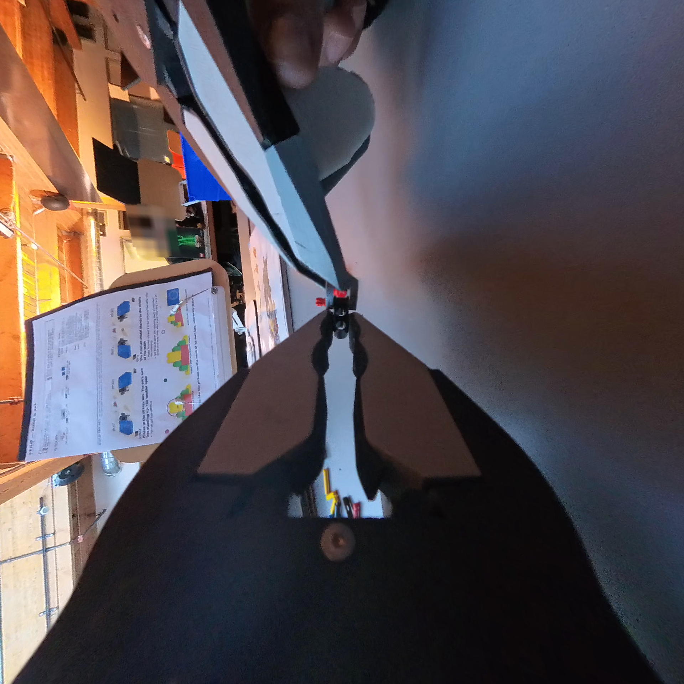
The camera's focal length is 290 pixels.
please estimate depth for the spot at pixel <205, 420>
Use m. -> 0.077 m
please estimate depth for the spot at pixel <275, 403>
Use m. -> 0.082 m
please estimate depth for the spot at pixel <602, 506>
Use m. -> 0.078 m
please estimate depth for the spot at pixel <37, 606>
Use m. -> 4.619 m
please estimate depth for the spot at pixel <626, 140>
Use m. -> 0.068 m
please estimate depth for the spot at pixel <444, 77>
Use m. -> 0.114 m
